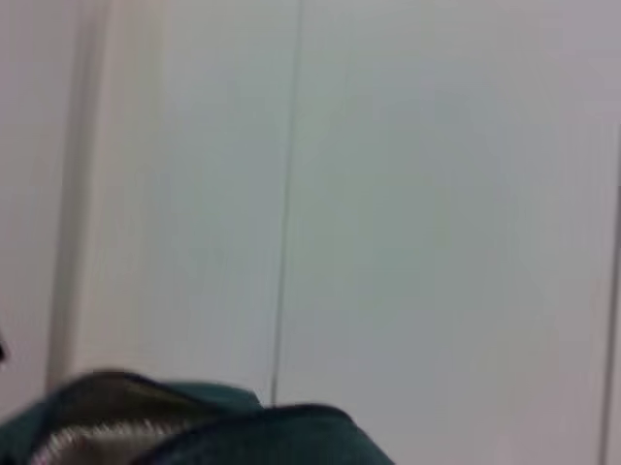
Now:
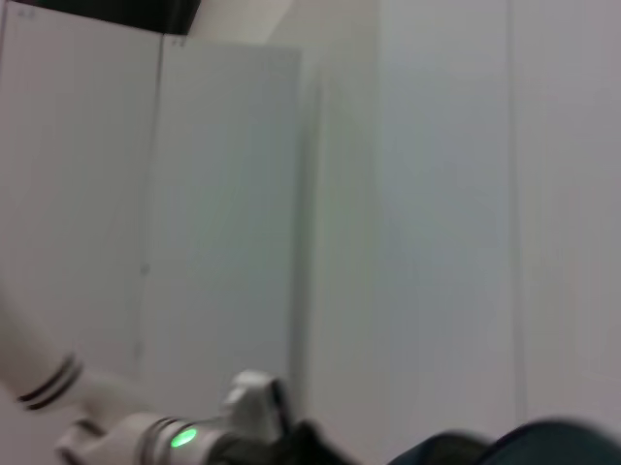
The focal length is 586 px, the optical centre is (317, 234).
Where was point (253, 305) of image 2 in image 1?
[11, 239]
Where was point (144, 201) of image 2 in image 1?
out of view
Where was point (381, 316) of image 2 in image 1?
[152, 256]
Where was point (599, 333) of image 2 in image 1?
[354, 285]
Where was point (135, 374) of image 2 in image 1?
out of view
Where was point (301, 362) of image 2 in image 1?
[71, 304]
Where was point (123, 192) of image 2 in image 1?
out of view
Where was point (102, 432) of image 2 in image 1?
out of view
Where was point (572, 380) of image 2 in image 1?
[327, 334]
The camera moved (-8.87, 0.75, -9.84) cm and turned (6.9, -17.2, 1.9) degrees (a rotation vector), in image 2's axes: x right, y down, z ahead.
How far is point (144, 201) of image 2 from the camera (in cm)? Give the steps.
In image 1: out of view, so can't triangulate
Estimated depth ≈ 151.8 cm
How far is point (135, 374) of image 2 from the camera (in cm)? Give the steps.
In image 1: out of view, so can't triangulate
Estimated depth ≈ 149.6 cm
